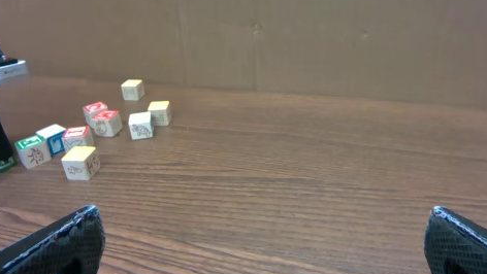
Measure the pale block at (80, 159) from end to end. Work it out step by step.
Physical size ~ 4.1 cm
Opposite edges: (80, 146), (80, 179)
Apparent size = 179 - 146 = 33 px
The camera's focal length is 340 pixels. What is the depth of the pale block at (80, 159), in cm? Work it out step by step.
Distance from the camera = focal length * physical size / apparent size = 340 * 4.1 / 33 = 42.2 cm
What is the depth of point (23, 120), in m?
0.569
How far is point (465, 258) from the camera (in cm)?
7.7
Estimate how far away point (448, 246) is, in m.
0.084
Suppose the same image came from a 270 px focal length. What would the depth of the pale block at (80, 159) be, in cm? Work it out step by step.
Distance from the camera = focal length * physical size / apparent size = 270 * 4.1 / 33 = 33.5 cm
